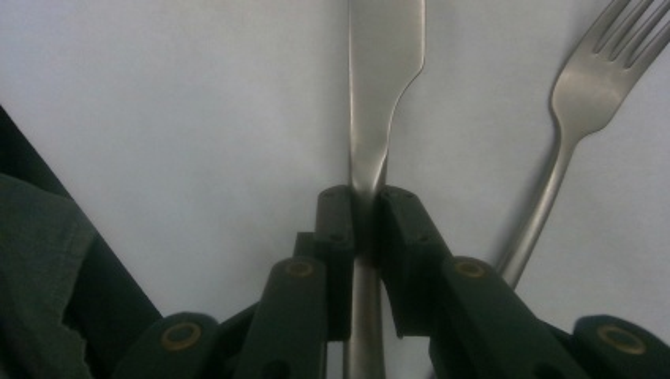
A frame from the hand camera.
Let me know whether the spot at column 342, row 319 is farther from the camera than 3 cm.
Yes.

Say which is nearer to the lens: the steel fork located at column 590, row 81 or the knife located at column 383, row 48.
The knife.

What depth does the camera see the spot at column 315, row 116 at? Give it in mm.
About 118 mm.

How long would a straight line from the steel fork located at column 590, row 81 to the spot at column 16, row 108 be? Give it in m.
About 0.198 m.

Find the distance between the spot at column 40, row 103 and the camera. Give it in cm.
About 11.9 cm.

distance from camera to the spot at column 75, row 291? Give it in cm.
About 14.2 cm.

